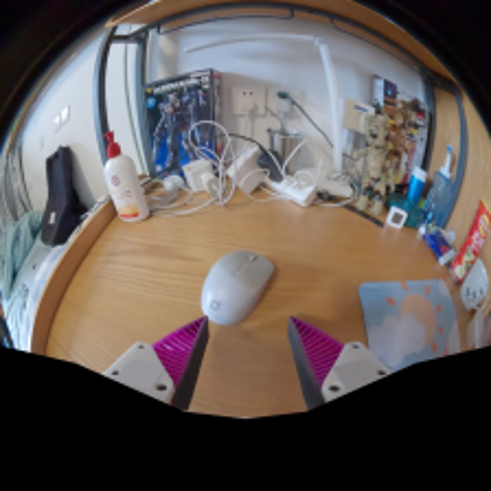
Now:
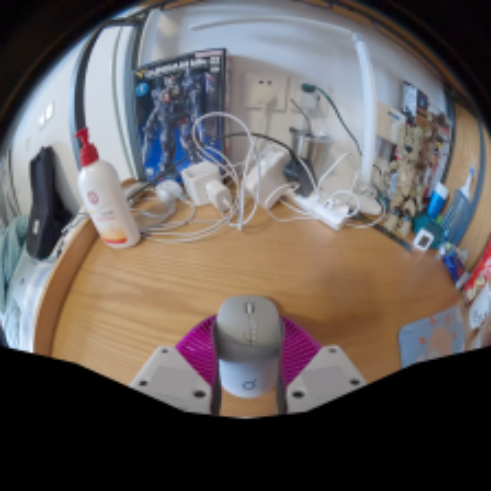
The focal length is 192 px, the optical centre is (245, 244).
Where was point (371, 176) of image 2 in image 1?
[342, 164]
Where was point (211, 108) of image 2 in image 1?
[203, 117]
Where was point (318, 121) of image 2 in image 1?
[294, 121]
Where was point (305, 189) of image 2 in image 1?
[276, 175]
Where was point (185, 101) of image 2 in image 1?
[184, 113]
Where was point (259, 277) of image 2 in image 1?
[234, 236]
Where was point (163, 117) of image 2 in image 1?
[168, 125]
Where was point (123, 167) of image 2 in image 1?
[137, 164]
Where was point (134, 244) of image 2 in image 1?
[144, 218]
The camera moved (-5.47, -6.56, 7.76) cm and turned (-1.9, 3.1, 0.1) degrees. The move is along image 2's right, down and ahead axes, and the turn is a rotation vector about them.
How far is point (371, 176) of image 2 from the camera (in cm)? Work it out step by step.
Same point in image 1: (342, 164)
Lens distortion: too large to triangulate
Depth by eye ≈ 33.0 cm
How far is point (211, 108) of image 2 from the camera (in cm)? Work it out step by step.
Same point in image 1: (203, 117)
Lens distortion: too large to triangulate
Depth by eye ≈ 27.3 cm
